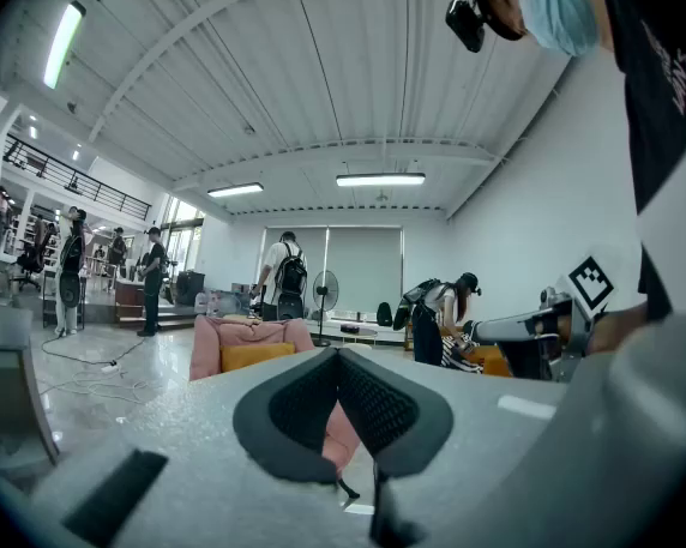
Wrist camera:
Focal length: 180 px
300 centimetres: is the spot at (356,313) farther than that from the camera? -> yes
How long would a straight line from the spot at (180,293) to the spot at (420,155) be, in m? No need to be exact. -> 5.94 metres
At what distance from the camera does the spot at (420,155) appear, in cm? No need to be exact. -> 189 centimetres
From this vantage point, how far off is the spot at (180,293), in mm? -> 3781 millimetres
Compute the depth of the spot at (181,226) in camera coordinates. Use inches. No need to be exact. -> 181 inches
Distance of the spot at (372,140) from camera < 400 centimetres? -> yes
